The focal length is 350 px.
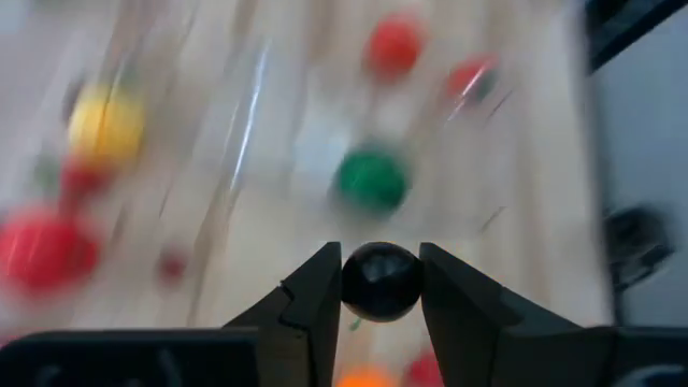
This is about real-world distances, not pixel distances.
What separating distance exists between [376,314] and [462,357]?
31 millimetres

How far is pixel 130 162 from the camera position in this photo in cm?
29.3

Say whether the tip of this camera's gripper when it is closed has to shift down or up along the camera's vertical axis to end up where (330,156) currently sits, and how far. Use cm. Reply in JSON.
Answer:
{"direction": "up", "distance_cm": 5.7}

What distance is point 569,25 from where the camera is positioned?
446 mm

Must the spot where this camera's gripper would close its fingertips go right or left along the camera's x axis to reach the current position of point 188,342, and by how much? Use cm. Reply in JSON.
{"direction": "left", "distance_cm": 2.6}

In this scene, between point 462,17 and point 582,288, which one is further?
point 462,17

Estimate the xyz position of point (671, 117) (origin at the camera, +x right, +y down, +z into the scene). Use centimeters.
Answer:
(40.8, -10.0, 43.3)

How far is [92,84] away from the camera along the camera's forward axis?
0.307 meters

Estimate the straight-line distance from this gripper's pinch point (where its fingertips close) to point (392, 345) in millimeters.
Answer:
208

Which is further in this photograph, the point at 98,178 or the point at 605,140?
the point at 605,140

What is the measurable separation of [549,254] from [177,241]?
0.342 metres

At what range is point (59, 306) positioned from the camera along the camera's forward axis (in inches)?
9.92

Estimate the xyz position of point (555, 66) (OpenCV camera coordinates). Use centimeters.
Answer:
(25.3, -15.9, 41.9)

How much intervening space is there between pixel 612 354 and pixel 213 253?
283mm

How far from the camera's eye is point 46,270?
0.220 meters

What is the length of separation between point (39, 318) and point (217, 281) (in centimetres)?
12.3

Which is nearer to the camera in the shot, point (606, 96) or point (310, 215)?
point (310, 215)

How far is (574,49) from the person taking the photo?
43.3cm

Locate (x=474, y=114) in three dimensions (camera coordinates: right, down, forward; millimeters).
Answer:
(138, -89, 376)

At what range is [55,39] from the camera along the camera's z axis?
0.313 m

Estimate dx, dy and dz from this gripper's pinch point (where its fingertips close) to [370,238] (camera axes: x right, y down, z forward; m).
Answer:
(0.011, 0.018, 0.202)

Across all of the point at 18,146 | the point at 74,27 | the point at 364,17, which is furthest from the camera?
the point at 364,17

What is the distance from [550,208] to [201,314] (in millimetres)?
344

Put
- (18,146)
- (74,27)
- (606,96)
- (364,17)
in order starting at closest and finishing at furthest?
1. (18,146)
2. (74,27)
3. (364,17)
4. (606,96)

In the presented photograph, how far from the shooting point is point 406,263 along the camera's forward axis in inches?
3.86

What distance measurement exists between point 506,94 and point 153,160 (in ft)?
1.214

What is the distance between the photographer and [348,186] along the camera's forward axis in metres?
0.271
